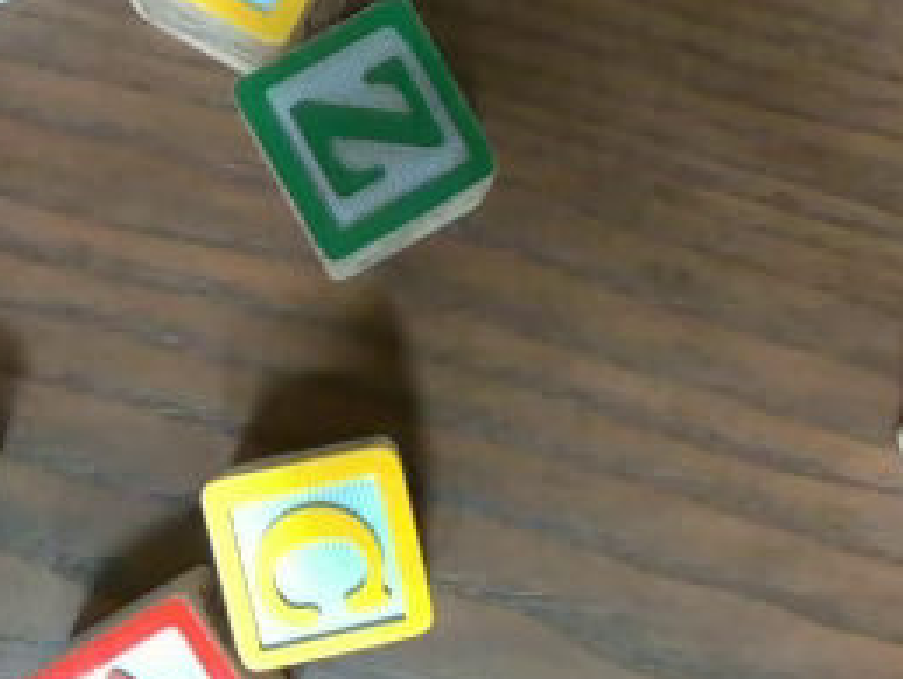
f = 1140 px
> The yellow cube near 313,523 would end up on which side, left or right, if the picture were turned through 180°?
right
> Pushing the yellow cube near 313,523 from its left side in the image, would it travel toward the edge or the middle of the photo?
the middle
